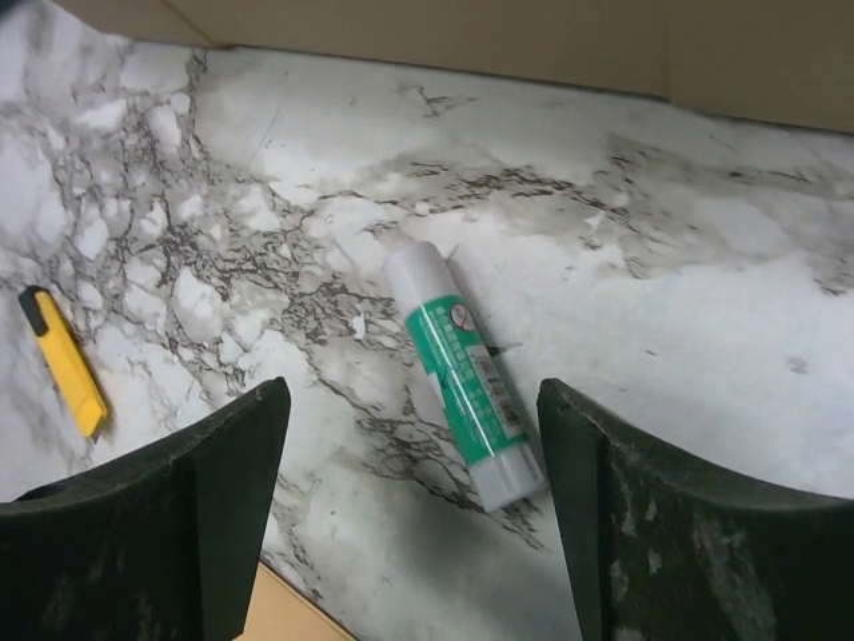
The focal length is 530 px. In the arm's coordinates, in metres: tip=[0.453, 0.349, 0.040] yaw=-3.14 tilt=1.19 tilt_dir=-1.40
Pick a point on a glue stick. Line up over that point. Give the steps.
Glue stick: pixel (458, 363)
Going straight down, the gripper lands at: (439, 401)
Gap right in the image ≈ 0.013 m
Gap up in the image ≈ 0.009 m
Image right, in the arm's axes = (cos(yaw), sin(yaw)) = (cos(-3.14), sin(-3.14)) = (-1.000, -0.002)
Image up, in the arm's axes = (-sin(yaw), cos(yaw)) = (0.002, -1.000)
Move = gap right · image right + gap up · image up = 0.013 · (-1.000, -0.002) + 0.009 · (0.002, -1.000) = (-0.013, -0.009) m
Goal = tip + move = (0.453, 0.349) + (-0.013, -0.009) = (0.440, 0.340) m
Distance to move = √((-0.013)² + (-0.009)²) = 0.016 m
Lined up to begin with (within 0.02 m)? 0.016 < 0.02, so yes
